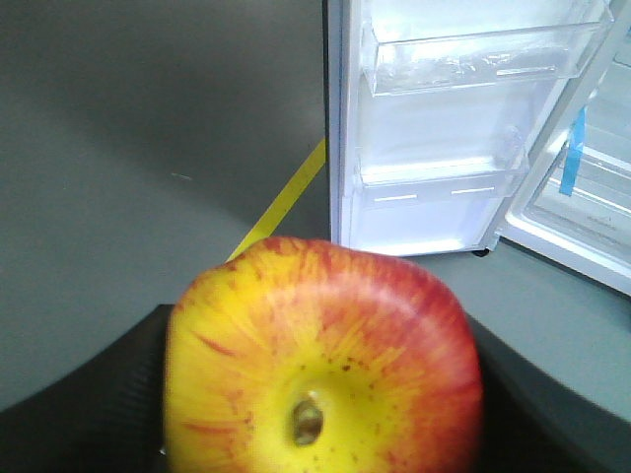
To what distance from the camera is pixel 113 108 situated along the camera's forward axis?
1.589 m

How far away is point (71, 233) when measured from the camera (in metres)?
1.344

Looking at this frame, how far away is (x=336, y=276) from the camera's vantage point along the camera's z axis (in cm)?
9.8

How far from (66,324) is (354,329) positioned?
129.4 cm

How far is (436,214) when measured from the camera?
104.5 cm

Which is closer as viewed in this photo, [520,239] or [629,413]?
[629,413]

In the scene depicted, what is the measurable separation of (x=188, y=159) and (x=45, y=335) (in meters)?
0.607

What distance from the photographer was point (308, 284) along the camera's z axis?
0.318 feet

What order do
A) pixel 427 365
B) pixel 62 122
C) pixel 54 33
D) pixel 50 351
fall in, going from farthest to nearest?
pixel 54 33 > pixel 62 122 > pixel 50 351 > pixel 427 365

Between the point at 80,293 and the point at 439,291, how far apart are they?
131.7 centimetres

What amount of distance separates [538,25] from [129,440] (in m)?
0.705

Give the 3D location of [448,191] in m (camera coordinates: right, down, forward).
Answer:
(0.242, -0.053, 0.892)

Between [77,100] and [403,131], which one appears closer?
[403,131]

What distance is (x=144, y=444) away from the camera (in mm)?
89

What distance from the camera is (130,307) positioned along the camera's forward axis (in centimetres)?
122.3

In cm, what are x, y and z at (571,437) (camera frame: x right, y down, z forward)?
(3.6, 3.1, 6.9)

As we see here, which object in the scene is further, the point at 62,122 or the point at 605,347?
the point at 62,122

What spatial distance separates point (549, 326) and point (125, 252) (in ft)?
3.557

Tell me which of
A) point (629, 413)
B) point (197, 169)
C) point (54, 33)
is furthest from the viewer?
point (54, 33)

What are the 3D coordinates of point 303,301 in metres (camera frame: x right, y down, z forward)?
(-0.002, 0.016, 0.095)

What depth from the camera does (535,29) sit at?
58.1 cm

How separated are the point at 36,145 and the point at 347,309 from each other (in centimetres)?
168.0

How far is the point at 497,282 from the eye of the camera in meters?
1.225
